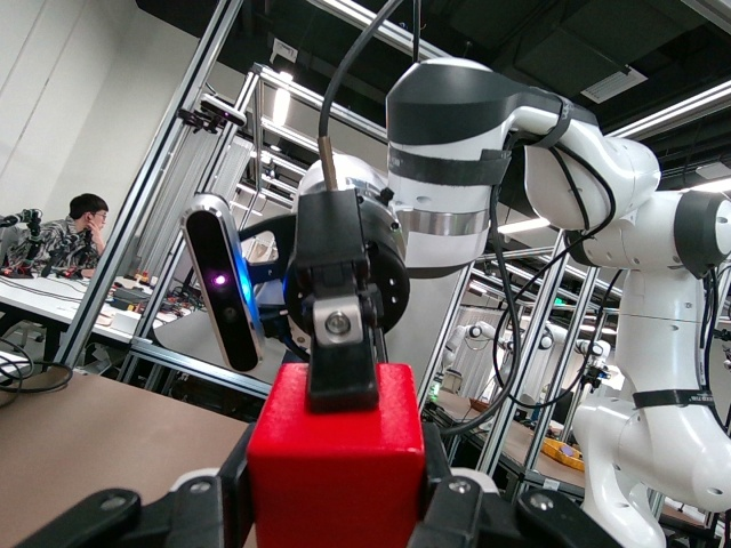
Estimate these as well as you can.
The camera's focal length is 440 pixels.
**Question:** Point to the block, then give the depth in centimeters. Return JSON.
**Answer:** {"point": [337, 468], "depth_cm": 12.4}

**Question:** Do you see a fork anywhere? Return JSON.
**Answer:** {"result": false}

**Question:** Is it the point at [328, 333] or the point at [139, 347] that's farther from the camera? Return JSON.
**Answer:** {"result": "point at [139, 347]"}

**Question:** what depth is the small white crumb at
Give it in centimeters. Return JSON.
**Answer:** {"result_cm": null}

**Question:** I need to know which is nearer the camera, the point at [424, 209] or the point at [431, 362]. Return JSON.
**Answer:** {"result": "point at [424, 209]"}

